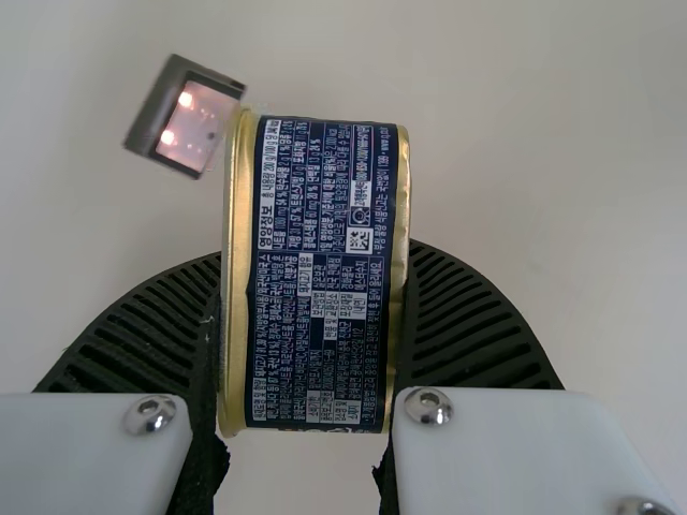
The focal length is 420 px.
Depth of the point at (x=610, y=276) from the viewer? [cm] 22.3 cm
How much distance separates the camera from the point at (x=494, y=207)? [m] 0.230 m
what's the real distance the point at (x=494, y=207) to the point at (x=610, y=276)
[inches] 2.8 in
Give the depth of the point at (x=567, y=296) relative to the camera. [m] 0.223 m
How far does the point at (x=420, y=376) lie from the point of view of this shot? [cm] 8.4 cm
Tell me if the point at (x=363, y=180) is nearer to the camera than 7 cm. no
